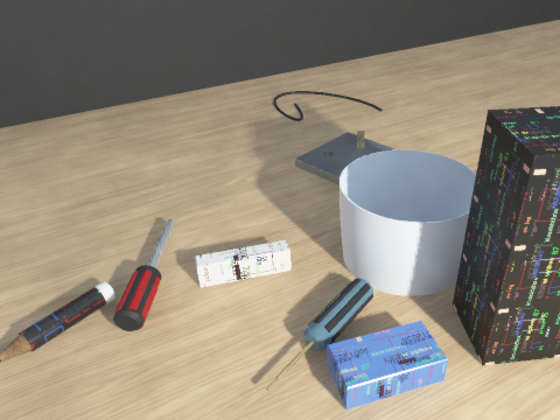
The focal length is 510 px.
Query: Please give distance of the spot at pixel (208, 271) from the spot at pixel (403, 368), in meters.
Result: 0.181 metres
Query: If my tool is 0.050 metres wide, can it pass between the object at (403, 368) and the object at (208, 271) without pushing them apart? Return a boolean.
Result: true
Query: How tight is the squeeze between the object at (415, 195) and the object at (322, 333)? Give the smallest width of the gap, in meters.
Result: 0.011 metres
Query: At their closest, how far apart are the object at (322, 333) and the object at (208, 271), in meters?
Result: 0.059 metres
